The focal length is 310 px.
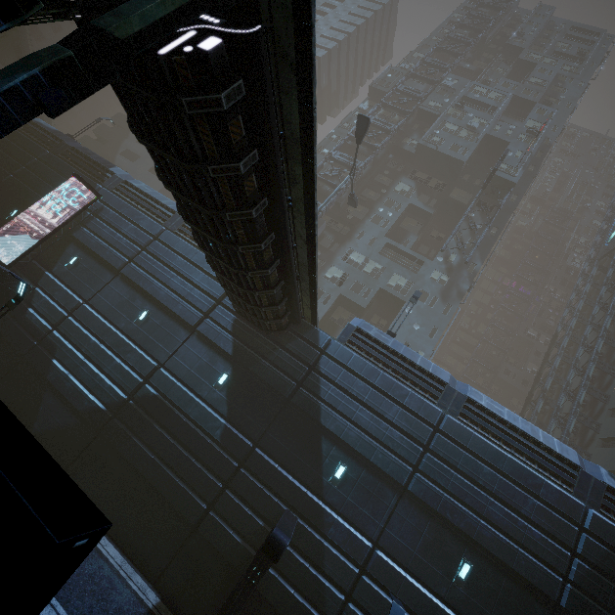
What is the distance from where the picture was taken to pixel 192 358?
1541 cm

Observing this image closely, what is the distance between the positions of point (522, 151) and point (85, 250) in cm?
4465

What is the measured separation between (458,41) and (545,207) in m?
39.8

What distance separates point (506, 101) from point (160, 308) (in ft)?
161

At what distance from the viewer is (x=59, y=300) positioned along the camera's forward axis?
16827mm

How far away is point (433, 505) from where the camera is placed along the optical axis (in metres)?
12.3

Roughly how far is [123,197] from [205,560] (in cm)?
2047

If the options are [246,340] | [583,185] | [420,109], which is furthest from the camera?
[583,185]

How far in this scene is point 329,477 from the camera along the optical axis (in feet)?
42.6

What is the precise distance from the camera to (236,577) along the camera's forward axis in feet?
38.4

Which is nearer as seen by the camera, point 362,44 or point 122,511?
point 122,511

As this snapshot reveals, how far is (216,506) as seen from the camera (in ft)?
41.0

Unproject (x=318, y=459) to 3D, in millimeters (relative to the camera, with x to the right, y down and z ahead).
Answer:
(456, 6450, 13309)

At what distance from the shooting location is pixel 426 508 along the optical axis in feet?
40.7

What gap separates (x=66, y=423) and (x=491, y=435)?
1905 cm

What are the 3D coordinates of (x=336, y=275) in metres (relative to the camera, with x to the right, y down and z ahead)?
(3.14, -3.46, 33.52)

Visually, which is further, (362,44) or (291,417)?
(362,44)

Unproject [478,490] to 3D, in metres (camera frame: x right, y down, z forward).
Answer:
(6.82, 7.29, 12.43)

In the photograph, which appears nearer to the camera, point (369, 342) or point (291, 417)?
point (291, 417)

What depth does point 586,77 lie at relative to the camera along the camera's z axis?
153ft

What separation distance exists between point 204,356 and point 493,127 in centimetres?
4348

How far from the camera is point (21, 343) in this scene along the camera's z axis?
51.9 feet

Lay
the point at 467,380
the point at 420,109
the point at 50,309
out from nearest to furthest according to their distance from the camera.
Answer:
the point at 50,309 → the point at 420,109 → the point at 467,380
